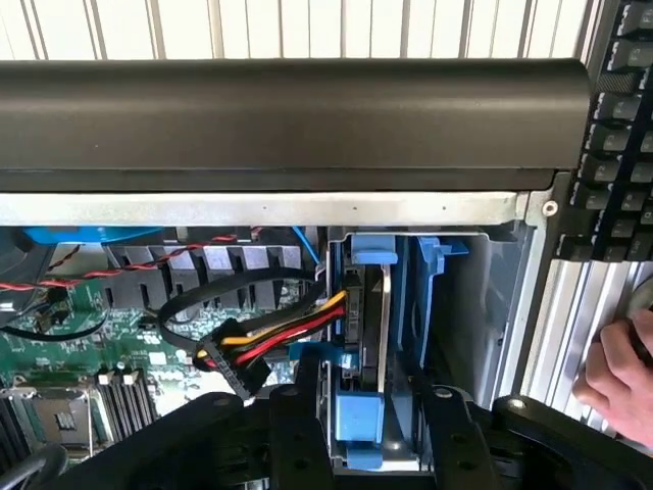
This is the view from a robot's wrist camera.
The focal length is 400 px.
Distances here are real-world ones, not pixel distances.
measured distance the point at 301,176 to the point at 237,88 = 3.1cm
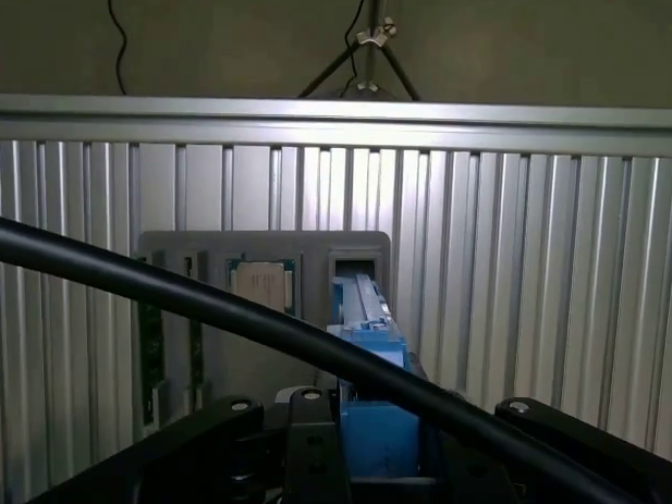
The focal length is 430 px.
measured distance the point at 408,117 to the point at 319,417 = 29.1cm
